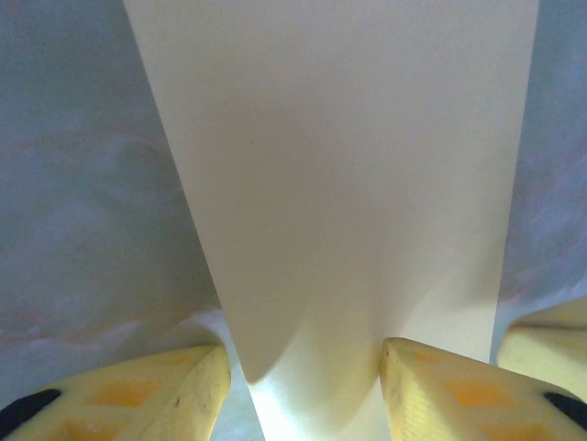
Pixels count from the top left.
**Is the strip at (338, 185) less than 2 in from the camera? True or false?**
false

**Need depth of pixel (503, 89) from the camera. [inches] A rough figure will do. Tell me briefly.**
In camera coordinates, pixel (503, 89) has a depth of 4 in.

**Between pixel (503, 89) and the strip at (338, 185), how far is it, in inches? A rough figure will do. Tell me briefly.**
Taking depth into account, the strip at (338, 185) and pixel (503, 89) are 2 in apart.

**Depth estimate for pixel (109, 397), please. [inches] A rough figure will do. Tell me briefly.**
Looking through the camera, pixel (109, 397) is about 3 in away.

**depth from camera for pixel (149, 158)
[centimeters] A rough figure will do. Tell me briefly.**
From where the picture was taken, pixel (149, 158) is about 7 cm away.

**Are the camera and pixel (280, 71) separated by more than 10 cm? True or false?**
false

